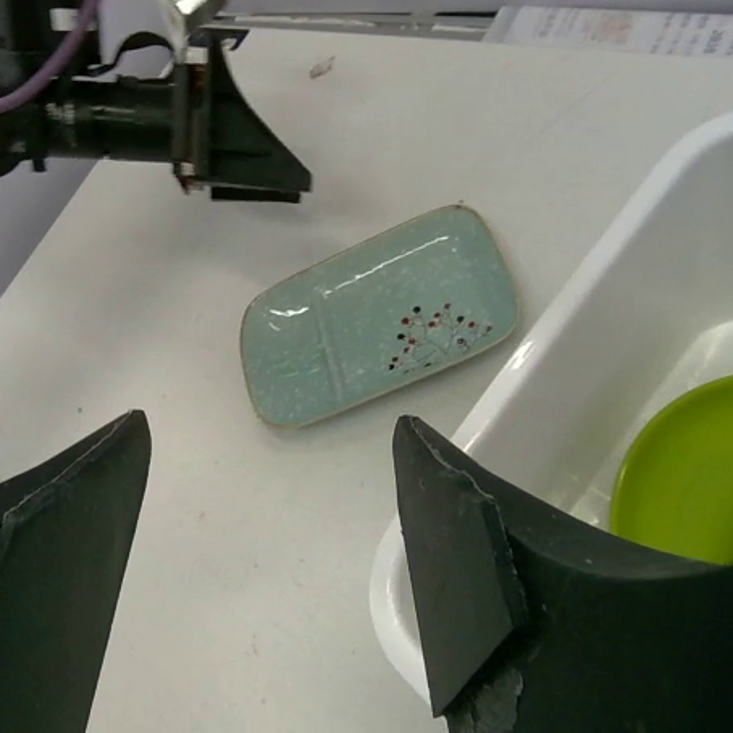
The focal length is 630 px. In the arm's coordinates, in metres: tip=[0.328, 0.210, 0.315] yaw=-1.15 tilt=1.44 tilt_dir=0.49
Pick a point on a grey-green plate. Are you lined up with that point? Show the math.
Grey-green plate: pixel (414, 301)
Going straight down, the gripper lands at: (515, 610)
Error right in the picture: about -0.036 m
Error up in the picture: about 0.223 m
Picture right, in the arm's axes = (cos(yaw), sin(yaw)) = (cos(-1.15), sin(-1.15)) = (0.408, -0.913)
Picture up, in the arm's axes = (-sin(yaw), cos(yaw)) = (0.913, 0.408)
Move = error right * picture right + error up * picture up = -0.036 * (0.408, -0.913) + 0.223 * (0.913, 0.408) = (0.189, 0.124) m
New position = tip + move = (0.328, 0.210) + (0.189, 0.124) = (0.517, 0.334) m
Length of the move = sqrt(0.189^2 + 0.124^2) = 0.226 m
Lined up (within 0.02 m)? 0.226 >= 0.02, so no
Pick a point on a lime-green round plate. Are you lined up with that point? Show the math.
Lime-green round plate: pixel (711, 465)
Going straight down, the gripper lands at: (515, 610)
Error right in the picture: about 0.111 m
Error up in the picture: about 0.042 m
Picture right, in the arm's axes = (cos(yaw), sin(yaw)) = (cos(-1.15), sin(-1.15)) = (0.408, -0.913)
Picture up, in the arm's axes = (-sin(yaw), cos(yaw)) = (0.913, 0.408)
Move = error right * picture right + error up * picture up = 0.111 * (0.408, -0.913) + 0.042 * (0.913, 0.408) = (0.084, -0.084) m
New position = tip + move = (0.328, 0.210) + (0.084, -0.084) = (0.412, 0.126) m
Length of the move = sqrt(0.084^2 + (-0.084)^2) = 0.119 m
Lined up (within 0.02 m)? 0.119 >= 0.02, so no
